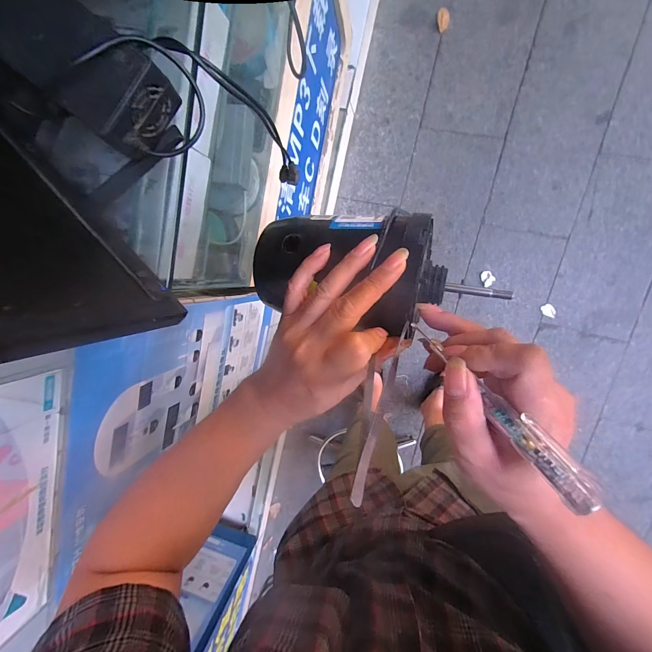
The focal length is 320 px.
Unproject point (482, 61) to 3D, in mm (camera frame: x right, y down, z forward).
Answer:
(612, -1032, 1244)

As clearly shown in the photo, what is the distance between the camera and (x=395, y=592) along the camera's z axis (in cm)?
27.6

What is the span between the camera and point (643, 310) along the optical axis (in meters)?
1.270

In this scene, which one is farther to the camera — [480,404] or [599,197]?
[599,197]

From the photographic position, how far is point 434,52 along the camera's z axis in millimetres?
1257

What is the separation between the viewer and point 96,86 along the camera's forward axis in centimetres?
28.0

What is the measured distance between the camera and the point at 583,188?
4.037 feet

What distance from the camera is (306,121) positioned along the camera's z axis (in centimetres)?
88.6

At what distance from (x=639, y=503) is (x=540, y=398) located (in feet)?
6.084

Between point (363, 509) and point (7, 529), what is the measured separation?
1.455 feet

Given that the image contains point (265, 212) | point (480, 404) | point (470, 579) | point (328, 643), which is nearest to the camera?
point (480, 404)

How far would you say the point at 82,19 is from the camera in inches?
11.02

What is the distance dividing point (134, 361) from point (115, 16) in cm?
44.4

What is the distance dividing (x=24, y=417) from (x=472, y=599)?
0.449 m

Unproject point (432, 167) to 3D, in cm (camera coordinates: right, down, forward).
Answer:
(42.9, -63.6, 128.0)

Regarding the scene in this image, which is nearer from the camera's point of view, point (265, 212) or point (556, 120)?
point (265, 212)

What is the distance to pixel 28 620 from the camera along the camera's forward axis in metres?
0.353

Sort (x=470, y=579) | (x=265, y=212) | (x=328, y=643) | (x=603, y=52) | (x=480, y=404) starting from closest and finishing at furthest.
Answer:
(x=480, y=404) → (x=328, y=643) → (x=470, y=579) → (x=265, y=212) → (x=603, y=52)

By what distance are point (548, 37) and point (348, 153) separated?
84.8cm

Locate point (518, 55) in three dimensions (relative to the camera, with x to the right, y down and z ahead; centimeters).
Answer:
(74.1, -104.4, 122.9)

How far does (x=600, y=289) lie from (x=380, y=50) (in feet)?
4.279

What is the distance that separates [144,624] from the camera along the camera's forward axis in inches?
9.30
